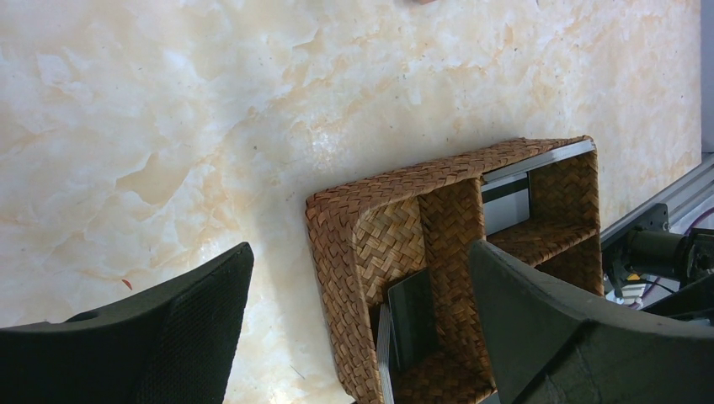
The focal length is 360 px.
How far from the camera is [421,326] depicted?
34.7 cm

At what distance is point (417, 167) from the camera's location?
1.045 ft

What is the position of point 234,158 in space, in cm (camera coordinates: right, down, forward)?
(-9.1, -3.1, 25.7)

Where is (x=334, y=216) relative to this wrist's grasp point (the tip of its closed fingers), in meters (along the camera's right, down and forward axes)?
(-0.018, -0.010, 0.089)

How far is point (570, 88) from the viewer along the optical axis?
425 mm

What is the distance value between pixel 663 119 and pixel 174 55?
2.128ft

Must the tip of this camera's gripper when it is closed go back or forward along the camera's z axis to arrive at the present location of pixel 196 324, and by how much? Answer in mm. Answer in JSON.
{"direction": "back", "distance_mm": 53}

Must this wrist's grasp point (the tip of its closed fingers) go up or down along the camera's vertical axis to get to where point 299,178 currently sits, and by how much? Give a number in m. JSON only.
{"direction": "up", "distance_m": 0.037}

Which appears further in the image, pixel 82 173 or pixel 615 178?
pixel 615 178

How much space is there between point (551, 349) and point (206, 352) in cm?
9.0

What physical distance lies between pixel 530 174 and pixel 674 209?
1.239ft

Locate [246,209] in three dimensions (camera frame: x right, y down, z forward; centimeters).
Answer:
(-8.5, 0.6, 26.6)

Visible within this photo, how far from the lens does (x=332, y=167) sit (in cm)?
29.4

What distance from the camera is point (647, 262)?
1.595ft

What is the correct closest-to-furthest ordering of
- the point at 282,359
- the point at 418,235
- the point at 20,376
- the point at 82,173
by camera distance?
the point at 20,376 → the point at 82,173 → the point at 282,359 → the point at 418,235

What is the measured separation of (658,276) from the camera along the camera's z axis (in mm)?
487

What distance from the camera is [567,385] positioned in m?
0.078

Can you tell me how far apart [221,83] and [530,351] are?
24.0 centimetres

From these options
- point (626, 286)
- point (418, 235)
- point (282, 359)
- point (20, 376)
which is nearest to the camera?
point (20, 376)

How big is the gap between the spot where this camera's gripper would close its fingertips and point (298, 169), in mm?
147

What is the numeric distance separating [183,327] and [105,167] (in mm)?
183

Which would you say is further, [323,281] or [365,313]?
[323,281]

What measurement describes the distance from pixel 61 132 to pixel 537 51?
1.398ft

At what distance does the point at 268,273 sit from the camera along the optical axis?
279mm

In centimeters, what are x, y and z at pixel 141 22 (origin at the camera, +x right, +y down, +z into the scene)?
(-13.7, -11.1, 22.1)

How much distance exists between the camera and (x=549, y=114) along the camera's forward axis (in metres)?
0.413

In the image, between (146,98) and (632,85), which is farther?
(632,85)
